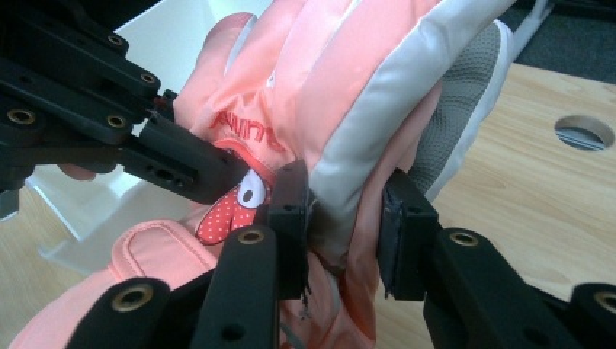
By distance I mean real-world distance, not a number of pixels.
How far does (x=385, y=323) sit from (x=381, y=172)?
212 millimetres

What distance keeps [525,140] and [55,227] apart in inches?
21.27

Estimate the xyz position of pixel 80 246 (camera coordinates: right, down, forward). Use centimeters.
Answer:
(-25.1, 8.0, 34.7)

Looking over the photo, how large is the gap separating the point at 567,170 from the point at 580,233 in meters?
0.067

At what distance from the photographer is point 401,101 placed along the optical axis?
72mm

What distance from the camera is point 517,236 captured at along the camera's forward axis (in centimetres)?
27.4

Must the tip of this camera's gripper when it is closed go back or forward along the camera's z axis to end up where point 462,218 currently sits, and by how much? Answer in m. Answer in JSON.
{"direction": "forward", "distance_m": 0.180}

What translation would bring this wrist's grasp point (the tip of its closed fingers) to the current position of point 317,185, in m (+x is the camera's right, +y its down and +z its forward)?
(-0.006, -0.004, -0.028)

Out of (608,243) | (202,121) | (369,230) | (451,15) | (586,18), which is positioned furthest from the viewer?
(586,18)

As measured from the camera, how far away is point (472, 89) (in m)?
0.107

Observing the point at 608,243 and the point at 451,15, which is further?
the point at 608,243

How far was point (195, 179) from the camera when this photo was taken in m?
0.115

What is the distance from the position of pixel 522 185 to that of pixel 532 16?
148.1 centimetres

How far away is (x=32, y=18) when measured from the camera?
0.106 meters

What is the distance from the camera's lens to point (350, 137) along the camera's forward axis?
3.00 inches

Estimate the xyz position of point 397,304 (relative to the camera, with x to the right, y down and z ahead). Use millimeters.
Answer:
(74, 108, 260)

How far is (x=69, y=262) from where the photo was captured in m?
0.339

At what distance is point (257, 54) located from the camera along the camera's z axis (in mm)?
105

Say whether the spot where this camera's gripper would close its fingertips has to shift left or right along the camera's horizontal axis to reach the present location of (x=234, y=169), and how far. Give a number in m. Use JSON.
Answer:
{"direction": "left", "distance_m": 0.033}

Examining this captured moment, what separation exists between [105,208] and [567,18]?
1.812 meters

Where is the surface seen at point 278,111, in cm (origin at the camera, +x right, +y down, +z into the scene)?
(-0.9, -1.9, 9.5)

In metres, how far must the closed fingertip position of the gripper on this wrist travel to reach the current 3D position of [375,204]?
0.028

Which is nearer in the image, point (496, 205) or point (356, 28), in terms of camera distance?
point (356, 28)

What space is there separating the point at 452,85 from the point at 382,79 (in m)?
0.056

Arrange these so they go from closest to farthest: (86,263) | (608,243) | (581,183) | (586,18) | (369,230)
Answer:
(369,230) → (608,243) → (581,183) → (86,263) → (586,18)

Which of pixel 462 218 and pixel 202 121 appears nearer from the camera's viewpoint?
pixel 202 121

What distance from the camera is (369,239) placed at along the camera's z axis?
8.8cm
